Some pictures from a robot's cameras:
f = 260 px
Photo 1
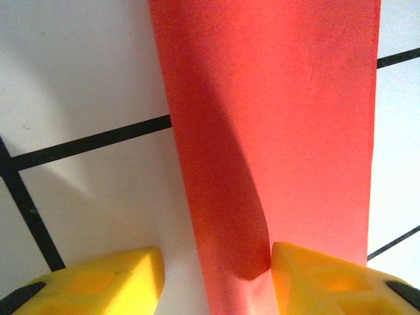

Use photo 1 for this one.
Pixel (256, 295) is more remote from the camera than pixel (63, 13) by 0.05 m.
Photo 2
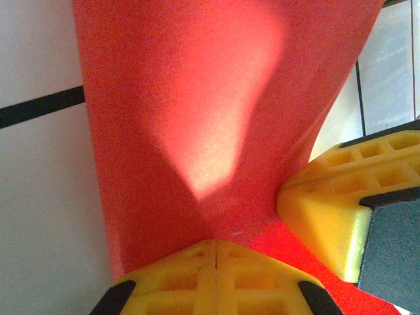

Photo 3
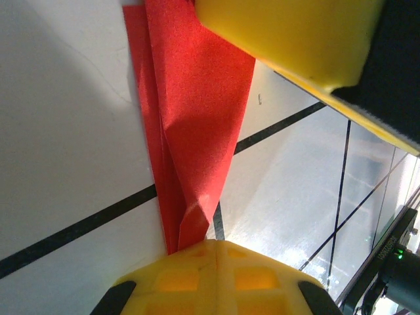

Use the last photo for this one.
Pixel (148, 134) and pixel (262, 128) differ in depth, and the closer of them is pixel (148, 134).
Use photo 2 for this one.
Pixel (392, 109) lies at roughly 0.20 m from the camera.
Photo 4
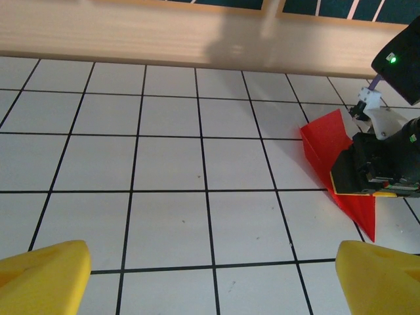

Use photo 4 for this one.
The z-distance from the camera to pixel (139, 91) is 0.47 m.
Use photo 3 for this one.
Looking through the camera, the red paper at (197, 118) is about 0.07 m away.
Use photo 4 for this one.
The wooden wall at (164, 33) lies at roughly 0.50 m from the camera.
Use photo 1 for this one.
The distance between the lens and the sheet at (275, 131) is 0.09 m.
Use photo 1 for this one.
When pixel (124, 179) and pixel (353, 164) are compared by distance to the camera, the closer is pixel (124, 179).
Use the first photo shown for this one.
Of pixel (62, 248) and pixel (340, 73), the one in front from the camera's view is pixel (62, 248).
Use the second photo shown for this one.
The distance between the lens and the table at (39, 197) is 0.06 m.
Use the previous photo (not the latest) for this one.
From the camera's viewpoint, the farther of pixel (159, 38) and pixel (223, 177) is pixel (223, 177).
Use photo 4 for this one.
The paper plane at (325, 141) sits 0.41 m from the camera.
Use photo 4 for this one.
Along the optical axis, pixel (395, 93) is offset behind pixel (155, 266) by 0.29 m.
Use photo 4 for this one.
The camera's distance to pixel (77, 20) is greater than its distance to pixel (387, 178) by 0.19 m.
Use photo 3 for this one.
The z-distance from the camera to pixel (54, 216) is 0.06 m.
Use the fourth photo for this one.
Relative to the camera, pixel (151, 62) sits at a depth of 0.54 m.
